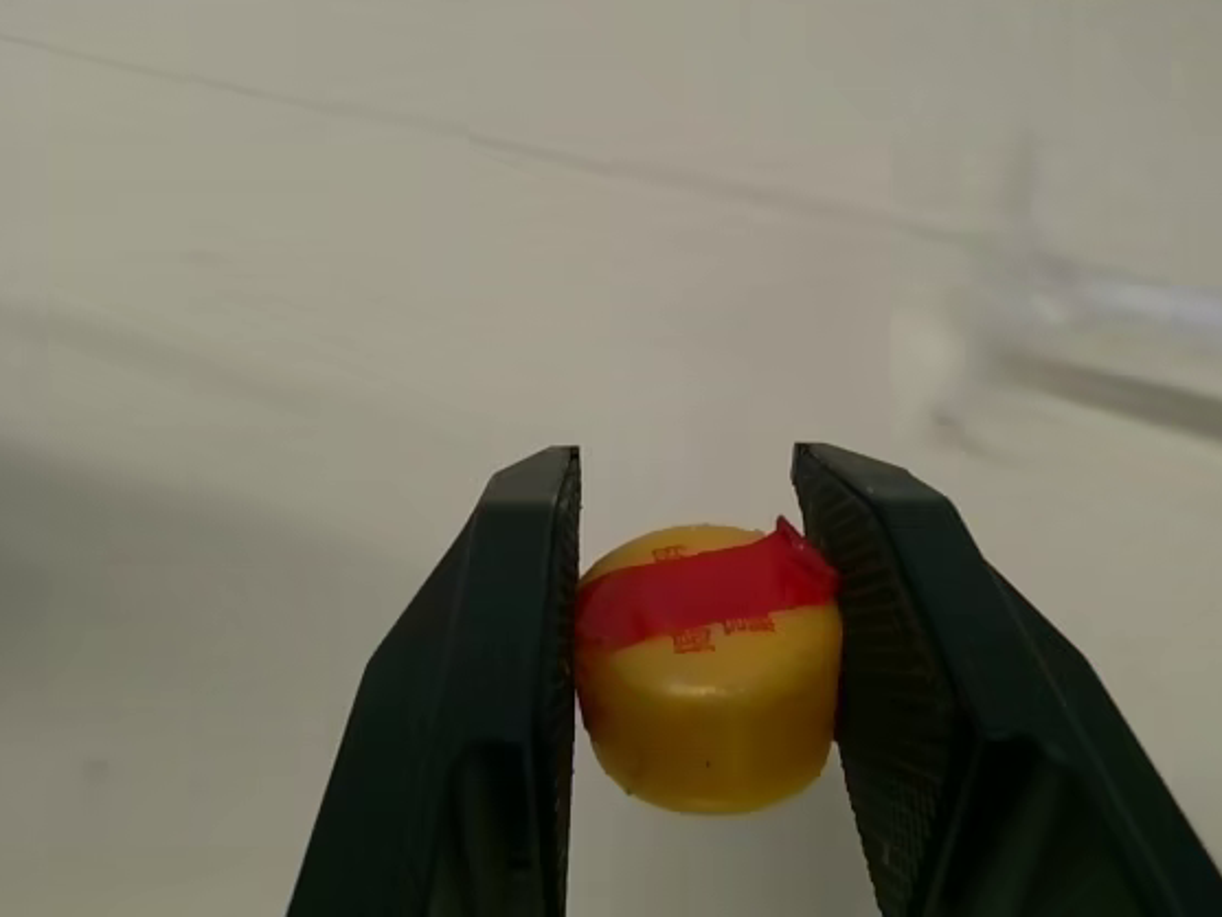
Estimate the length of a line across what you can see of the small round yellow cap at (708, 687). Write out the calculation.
True span ≈ 2.5 cm
Endpoints: (708, 525), (708, 812)
Span in pixels = 812 - 525 = 287 px
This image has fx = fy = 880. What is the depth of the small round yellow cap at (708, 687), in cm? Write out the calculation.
Depth = focal length · true span / span in pixels = 880 · 2.5 / 287 = 7.7 cm
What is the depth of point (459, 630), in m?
0.065
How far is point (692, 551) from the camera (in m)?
0.083
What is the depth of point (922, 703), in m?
0.064
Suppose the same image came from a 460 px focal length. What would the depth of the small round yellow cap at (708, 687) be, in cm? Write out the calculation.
Depth = focal length · true span / span in pixels = 460 · 2.5 / 287 = 4.0 cm
